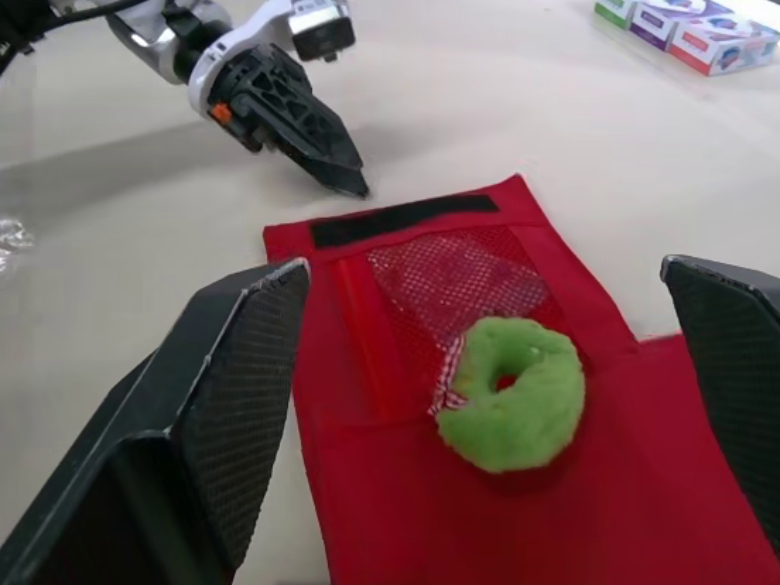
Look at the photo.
Query: Compute the norm of the vector from the black strip @ x=335, y=232 to the fuzzy green pom-pom @ x=515, y=428.
Result: roughly 0.185m
Query: Before I do anything, I need to know how wide the fuzzy green pom-pom is.
Result: Around 0.053m across.
Query: Work out how far the fuzzy green pom-pom is from the camera's viewpoint.
Result: About 0.205m from the camera.
Query: Give me the range from the camera to the black strip @ x=335, y=232.
Result: Roughly 0.347m from the viewpoint.
